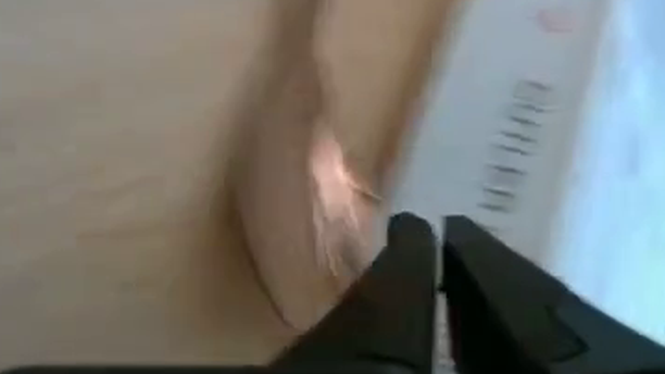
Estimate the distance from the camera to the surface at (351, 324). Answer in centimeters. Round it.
7

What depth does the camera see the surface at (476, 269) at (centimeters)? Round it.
8

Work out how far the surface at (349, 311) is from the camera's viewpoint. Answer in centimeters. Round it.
7

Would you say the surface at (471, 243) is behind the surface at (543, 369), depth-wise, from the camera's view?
Yes.

